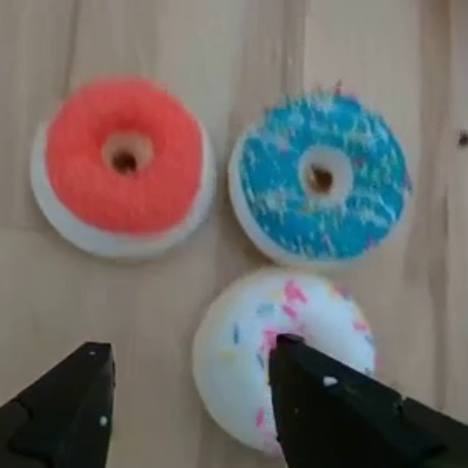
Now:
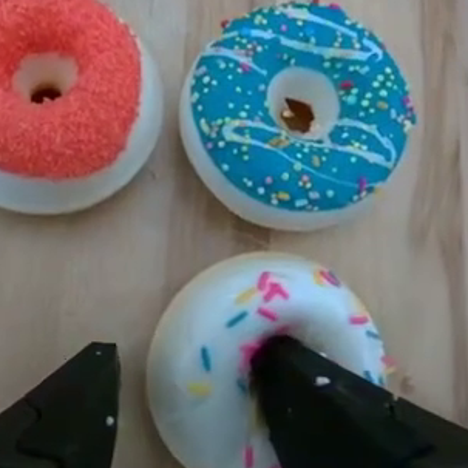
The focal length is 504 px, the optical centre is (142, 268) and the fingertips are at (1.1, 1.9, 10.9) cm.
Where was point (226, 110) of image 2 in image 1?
[268, 184]
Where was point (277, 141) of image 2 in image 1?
[305, 207]
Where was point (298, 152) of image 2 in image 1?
[322, 215]
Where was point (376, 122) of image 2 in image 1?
[381, 193]
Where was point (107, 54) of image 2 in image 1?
[178, 140]
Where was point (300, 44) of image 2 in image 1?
[325, 129]
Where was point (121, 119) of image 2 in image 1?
[187, 191]
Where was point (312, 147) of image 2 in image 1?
[333, 212]
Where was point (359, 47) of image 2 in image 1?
[370, 132]
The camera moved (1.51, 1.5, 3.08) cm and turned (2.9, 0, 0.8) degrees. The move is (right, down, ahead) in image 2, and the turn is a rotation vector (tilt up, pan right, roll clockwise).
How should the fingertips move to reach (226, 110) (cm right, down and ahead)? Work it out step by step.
Same point in image 1: (268, 184)
Lens distortion: small
With the camera's turn undone = (268, 184) rotated by (-2.9, 0, -0.8) degrees = (266, 208)
Disparity in y = 208 - 110 = 98 px
Pixels from centre = 208 - 268 = -60 px
Depth = (focal length × move down - pixels from centre × move ahead) / disparity = (504 × 1.5 - (-60) × 3.08) / 98 = (756 - (-184.8)) / 98 = 940.8 / 98 = 9.6 cm
Right of the camera = (x - centre x) × depth / focal length = (226 - 142) × 9.6 / 504 = 1.6 cm
Down from the camera = (y - centre y) × depth / focal length = (110 - 268) × 9.6 / 504 = -3.0 cm
Offset = (right, down, depth) - fingertips = (1.6, -3.0, 9.6) - (1.1, 1.9, 10.9) = (0.5, -4.9, -1.3) cm
Is that point where the fingertips would close? no
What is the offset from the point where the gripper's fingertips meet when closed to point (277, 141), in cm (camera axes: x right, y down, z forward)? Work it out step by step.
Same point in image 1: (305, 207)
Lens distortion: small
With the camera's turn undone = (305, 207) rotated by (-2.9, 0, -0.8) degrees = (304, 230)
Disparity in y = 230 - 141 = 89 px
Pixels from centre = 230 - 268 = -38 px
Depth = (focal length × move down - pixels from centre × move ahead) / disparity = (504 × 1.5 - (-38) × 3.08) / 89 = (756 - (-117.04)) / 89 = 873.04 / 89 = 9.8 cm
Right of the camera = (x - centre x) × depth / focal length = (277 - 142) × 9.8 / 504 = 2.6 cm
Down from the camera = (y - centre y) × depth / focal length = (141 - 268) × 9.8 / 504 = -2.5 cm
Offset = (right, down, depth) - fingertips = (2.6, -2.5, 9.8) - (1.1, 1.9, 10.9) = (1.5, -4.4, -1.1) cm
Is that point where the fingertips would close? no
